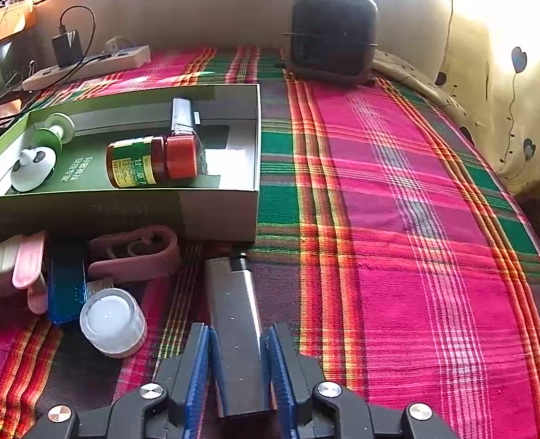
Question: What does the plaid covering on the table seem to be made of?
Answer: It seems to be made of woven fabric.

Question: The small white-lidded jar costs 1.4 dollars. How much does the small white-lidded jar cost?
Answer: 1.4 dollars

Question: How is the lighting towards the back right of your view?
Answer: It is bright there, with strong light falling on the pale patterned fabric.

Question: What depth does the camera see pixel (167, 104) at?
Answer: About 24.4 cm.

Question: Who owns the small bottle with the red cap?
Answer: Can't tell from the photo.

